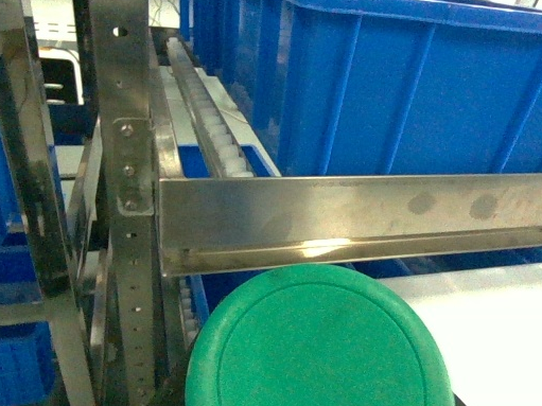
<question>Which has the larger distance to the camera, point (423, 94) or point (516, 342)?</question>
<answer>point (516, 342)</answer>
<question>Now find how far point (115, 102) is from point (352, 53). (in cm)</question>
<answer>23.2</answer>
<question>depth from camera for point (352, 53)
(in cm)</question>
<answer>33.5</answer>
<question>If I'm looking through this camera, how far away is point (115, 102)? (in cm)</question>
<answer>41.7</answer>
